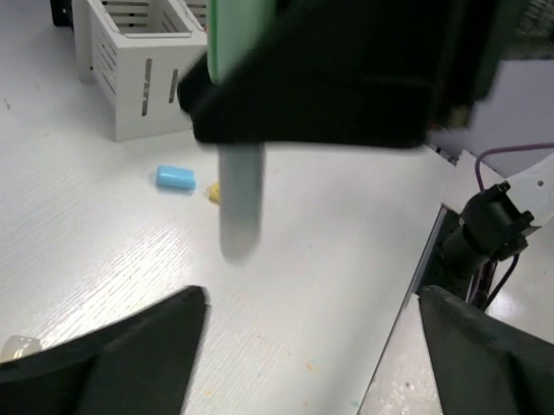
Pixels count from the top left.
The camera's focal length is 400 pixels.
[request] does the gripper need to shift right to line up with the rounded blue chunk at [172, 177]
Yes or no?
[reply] no
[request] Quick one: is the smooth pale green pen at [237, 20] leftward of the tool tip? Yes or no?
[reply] yes
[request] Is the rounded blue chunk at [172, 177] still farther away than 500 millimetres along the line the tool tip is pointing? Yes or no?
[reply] no
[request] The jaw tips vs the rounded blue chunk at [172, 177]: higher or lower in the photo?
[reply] lower
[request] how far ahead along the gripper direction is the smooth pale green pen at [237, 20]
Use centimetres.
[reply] ~3.9 centimetres
